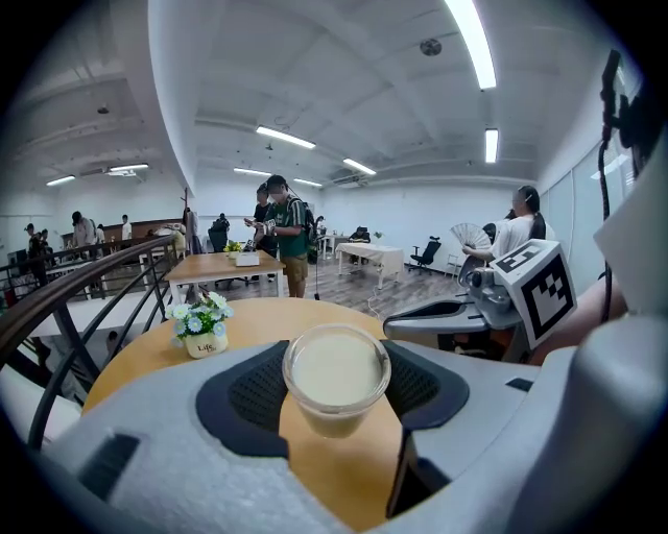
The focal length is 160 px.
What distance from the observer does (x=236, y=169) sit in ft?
12.714

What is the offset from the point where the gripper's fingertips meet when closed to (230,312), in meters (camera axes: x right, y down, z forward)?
(-0.306, 0.084, 0.288)

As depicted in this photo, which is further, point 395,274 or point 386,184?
point 386,184

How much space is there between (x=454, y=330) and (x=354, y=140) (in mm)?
4927

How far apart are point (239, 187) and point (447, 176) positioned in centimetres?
668.6

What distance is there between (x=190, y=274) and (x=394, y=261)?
3.031 meters

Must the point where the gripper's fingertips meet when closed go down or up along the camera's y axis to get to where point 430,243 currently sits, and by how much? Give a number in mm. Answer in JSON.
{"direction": "up", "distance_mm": 683}

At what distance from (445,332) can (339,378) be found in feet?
0.373

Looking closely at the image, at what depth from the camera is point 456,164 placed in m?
3.152

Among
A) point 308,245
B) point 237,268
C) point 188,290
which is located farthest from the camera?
point 188,290

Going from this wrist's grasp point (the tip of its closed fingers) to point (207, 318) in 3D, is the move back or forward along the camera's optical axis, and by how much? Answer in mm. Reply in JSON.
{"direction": "forward", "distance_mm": 222}

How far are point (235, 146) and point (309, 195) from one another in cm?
333.5

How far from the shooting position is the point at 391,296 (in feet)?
8.668

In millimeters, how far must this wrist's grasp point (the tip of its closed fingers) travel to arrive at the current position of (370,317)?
583

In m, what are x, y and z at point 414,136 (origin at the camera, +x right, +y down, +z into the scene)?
(2.070, -3.299, 3.097)

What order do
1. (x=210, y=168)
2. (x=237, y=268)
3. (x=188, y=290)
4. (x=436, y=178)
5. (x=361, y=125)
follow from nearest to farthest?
(x=237, y=268) → (x=188, y=290) → (x=361, y=125) → (x=436, y=178) → (x=210, y=168)

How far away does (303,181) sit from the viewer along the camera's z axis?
552.7cm

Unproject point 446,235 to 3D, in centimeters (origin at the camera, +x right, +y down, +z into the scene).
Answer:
(321.1, -85.4, 391.8)

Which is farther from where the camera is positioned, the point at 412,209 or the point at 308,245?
the point at 412,209

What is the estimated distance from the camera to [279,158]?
450.5cm

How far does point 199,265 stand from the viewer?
121.5cm

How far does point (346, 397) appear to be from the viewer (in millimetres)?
69

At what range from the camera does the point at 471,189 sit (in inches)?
128.85

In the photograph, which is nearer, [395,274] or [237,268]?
[237,268]

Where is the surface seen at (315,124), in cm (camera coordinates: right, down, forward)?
(-41.7, -327.7, 294.7)

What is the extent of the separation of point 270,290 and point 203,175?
503.1 cm

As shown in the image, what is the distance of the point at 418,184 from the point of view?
4.333 meters
